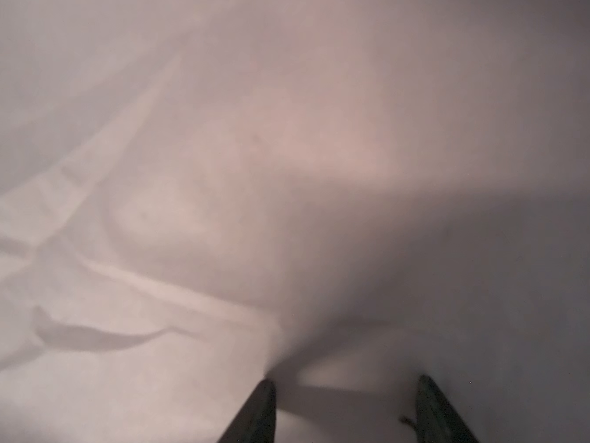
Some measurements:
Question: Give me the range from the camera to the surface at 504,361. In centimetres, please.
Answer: Roughly 7.9 cm.

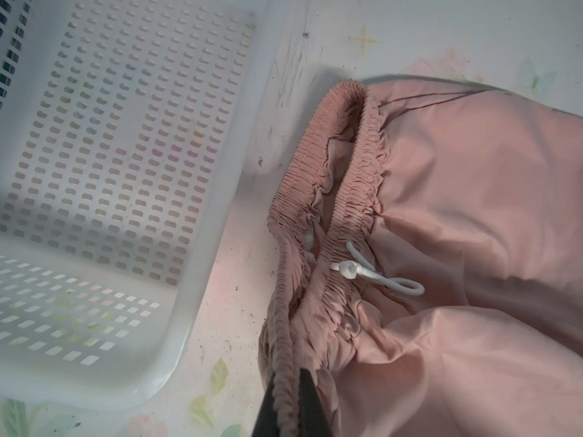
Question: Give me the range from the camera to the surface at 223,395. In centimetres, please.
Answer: Roughly 22.3 cm.

